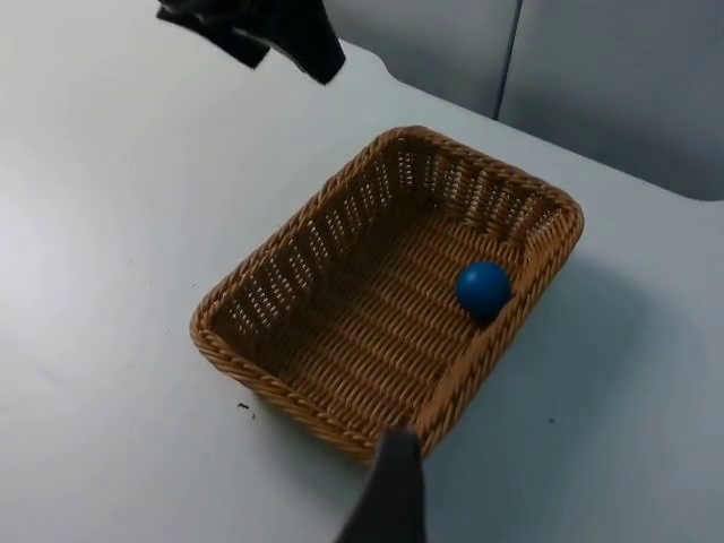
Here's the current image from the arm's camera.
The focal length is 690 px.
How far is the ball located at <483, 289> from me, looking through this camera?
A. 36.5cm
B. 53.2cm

B

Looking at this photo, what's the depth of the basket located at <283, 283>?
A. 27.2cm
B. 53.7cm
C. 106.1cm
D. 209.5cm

B

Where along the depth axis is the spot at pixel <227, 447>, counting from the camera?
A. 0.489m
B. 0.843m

A

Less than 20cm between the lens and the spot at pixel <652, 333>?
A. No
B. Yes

A

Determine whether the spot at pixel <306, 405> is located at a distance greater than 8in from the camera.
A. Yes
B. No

A

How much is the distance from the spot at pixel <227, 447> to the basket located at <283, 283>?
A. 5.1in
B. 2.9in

A

